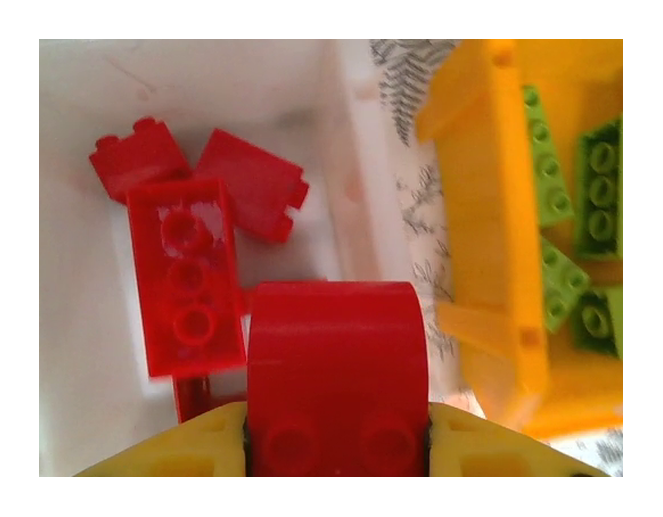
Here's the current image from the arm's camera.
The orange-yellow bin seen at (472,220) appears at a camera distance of 7 inches.
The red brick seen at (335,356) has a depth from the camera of 3 inches.
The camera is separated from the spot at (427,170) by 9 inches.
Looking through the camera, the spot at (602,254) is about 8 inches away.
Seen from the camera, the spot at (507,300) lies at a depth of 6 inches.
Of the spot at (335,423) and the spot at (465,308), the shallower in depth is the spot at (335,423).
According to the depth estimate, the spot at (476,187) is 7 inches from the camera.
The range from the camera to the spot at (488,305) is 7 inches.
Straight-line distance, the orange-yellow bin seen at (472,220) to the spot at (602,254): 3 inches.
